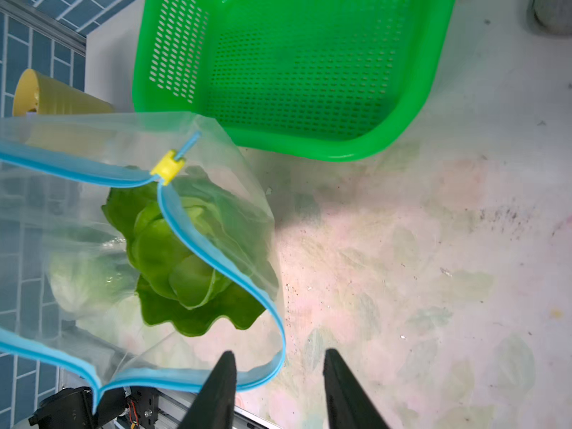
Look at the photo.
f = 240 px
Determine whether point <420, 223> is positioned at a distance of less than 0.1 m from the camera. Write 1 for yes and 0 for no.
0
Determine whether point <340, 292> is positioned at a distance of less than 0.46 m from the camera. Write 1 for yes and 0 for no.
1
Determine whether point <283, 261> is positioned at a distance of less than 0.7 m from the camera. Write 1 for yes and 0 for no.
1
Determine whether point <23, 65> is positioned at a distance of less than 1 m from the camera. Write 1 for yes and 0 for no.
1
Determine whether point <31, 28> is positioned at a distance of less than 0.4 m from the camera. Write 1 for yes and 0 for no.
0
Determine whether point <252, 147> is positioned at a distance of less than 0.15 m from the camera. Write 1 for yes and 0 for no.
0
